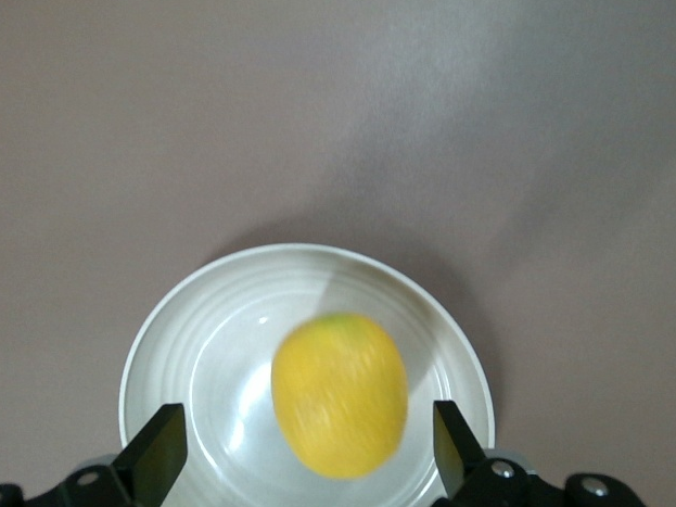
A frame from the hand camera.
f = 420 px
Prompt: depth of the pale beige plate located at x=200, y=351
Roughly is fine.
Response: About 244 millimetres.

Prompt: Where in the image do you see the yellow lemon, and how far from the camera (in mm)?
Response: x=341, y=394, 184 millimetres

